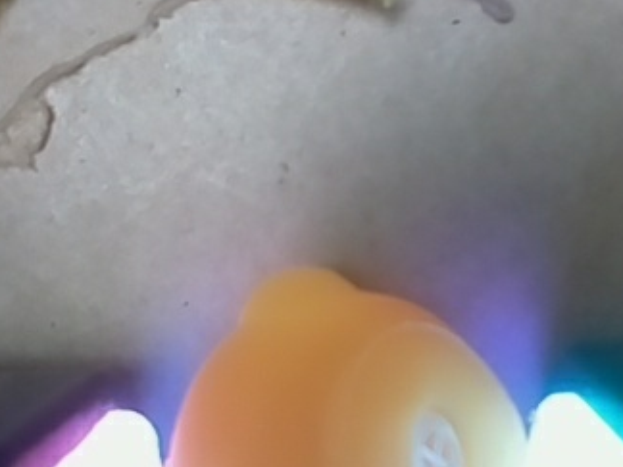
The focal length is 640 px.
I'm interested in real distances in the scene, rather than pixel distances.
1. Compute the norm of the vector from the spot at 533,154 to the spot at 179,97.
3.4 cm
2. Find the distance between the spot at 179,97 and the camera.
6.0 cm
3. Work out how far the spot at 533,154 is from the camera's viewpoint.
5.8 cm
4. How far apart, point to point, are the spot at 58,177 and the spot at 149,256?
1.2 cm
5. Estimate the camera's range to the spot at 47,281.
6.3 cm
6. What depth does the camera see the spot at 58,177 at?
6.2 cm
